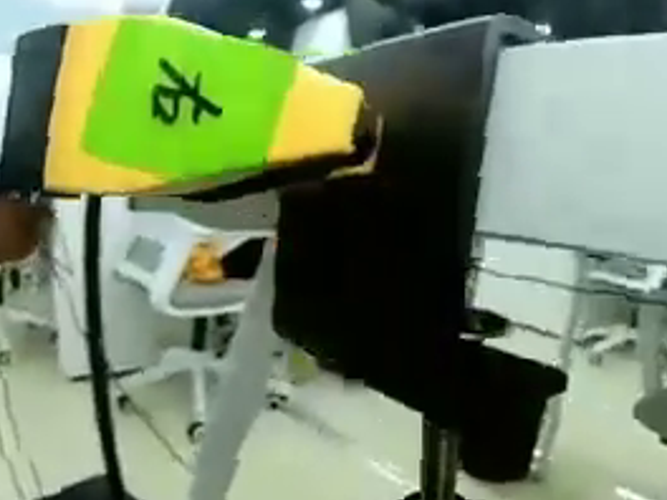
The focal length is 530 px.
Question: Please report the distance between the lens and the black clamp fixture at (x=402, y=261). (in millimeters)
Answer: Close to 71 mm.

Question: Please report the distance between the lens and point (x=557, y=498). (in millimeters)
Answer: Close to 1182 mm.

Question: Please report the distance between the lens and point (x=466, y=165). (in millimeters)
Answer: Close to 63 mm.

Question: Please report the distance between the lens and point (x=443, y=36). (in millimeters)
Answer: Close to 67 mm.

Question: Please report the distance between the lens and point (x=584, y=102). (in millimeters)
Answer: Close to 51 mm.

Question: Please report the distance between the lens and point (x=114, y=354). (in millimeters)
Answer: Close to 1856 mm.

